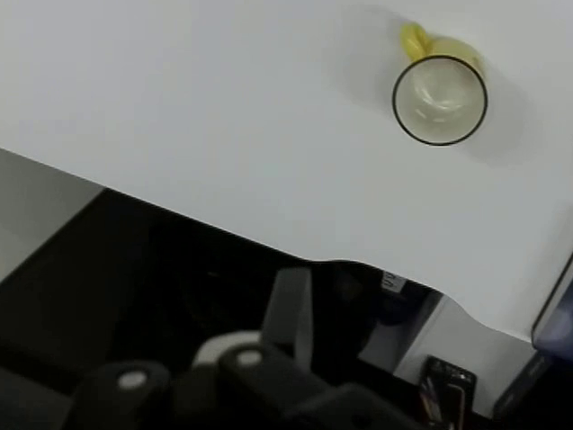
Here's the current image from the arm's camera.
Prompt: What is the distance between the camera and the mug at pixel column 441, row 102 (cm)? Roughly is fine. Reply in plain English.
Response: That's 73 cm.

Prompt: So how far away from us is the surface at column 427, row 310 in this picture (cm)? Roughly is fine. Reply in plain English.
Response: About 112 cm.

Prompt: If you stretched a string from the mug at pixel column 441, row 102 straight to the surface at column 3, row 13, how long would it be (cm)? Roughly is fine. Reply in plain English.
Response: Roughly 54 cm.

Prompt: Estimate depth: the surface at column 3, row 13. Answer in cm. Roughly is fine. Reply in plain English.
Response: Its depth is about 85 cm.

Prompt: Please compare the surface at column 423, row 58 and the surface at column 115, row 122 and say which is nearer to the camera. Reply in plain English.
Response: The closer one is the surface at column 423, row 58.

Prompt: The surface at column 158, row 47 — depth (cm)? Roughly is fine. Reply in plain English.
Response: Depth: 81 cm.

